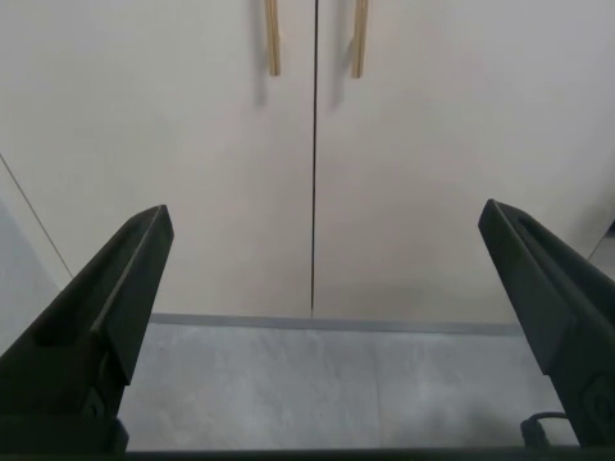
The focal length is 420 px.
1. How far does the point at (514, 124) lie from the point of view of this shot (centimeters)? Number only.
44.0
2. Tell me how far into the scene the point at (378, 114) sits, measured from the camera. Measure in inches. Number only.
16.9
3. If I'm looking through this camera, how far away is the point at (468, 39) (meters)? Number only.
0.380
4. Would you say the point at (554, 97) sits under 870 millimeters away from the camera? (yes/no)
Yes
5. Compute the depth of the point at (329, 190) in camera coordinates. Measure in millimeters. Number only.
494
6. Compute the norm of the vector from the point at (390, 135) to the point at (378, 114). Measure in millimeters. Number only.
28
